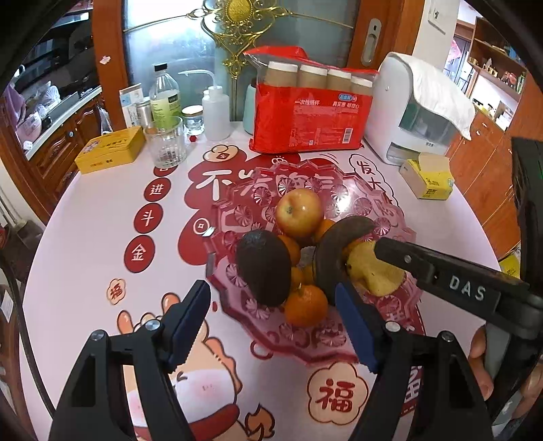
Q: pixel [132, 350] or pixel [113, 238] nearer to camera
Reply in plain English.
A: In this photo, of pixel [132, 350] and pixel [113, 238], the one closer to the camera is pixel [132, 350].
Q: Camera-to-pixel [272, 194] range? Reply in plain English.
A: Looking through the camera, pixel [272, 194] is about 30.0 centimetres away.
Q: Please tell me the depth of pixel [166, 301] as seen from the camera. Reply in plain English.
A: The camera is separated from pixel [166, 301] by 23.3 centimetres.
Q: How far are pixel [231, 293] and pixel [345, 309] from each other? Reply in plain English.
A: Pixel [231, 293] and pixel [345, 309] are 11.9 centimetres apart.
